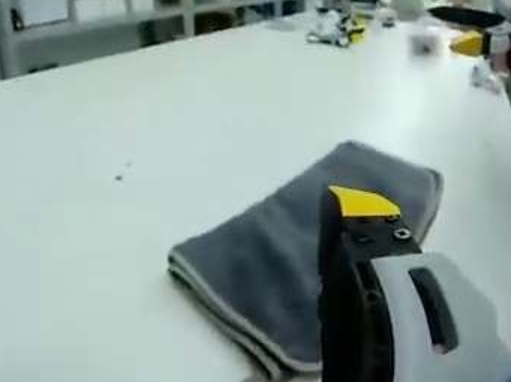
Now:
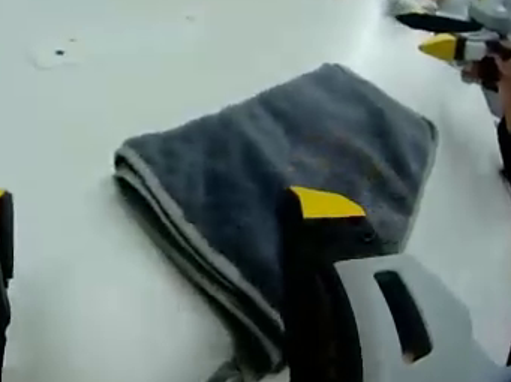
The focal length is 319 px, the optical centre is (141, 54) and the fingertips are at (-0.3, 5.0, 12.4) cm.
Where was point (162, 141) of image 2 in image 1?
[201, 242]
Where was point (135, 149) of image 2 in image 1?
[181, 251]
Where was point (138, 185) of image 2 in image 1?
[186, 275]
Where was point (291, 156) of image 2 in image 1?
[296, 237]
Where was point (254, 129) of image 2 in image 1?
[267, 222]
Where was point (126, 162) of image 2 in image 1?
[175, 261]
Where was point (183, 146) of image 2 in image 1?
[218, 243]
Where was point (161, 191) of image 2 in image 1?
[201, 277]
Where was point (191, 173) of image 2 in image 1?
[222, 262]
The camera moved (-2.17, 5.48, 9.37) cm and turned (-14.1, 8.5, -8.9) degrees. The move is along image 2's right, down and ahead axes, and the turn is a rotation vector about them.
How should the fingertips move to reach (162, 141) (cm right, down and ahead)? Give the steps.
Match in image 1: (201, 242)
Lens distortion: too large to triangulate
Depth by eye ≈ 20.3 cm
Right of the camera ≈ 1.4 cm
Down from the camera ≈ 5.7 cm
From the fingertips = (right, down, depth) - fingertips = (1.4, 5.7, 20.3) - (-0.3, 5.0, 12.4) = (1.7, 0.7, 7.9) cm
Between the fingers? no
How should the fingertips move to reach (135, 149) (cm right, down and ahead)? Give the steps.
Match in image 1: (181, 251)
Lens distortion: too large to triangulate
Depth by eye ≈ 19.3 cm
Right of the camera ≈ -0.4 cm
Down from the camera ≈ 5.9 cm
From the fingertips = (right, down, depth) - fingertips = (-0.4, 5.9, 19.3) - (-0.3, 5.0, 12.4) = (-0.1, 0.9, 6.9) cm
Between the fingers? no
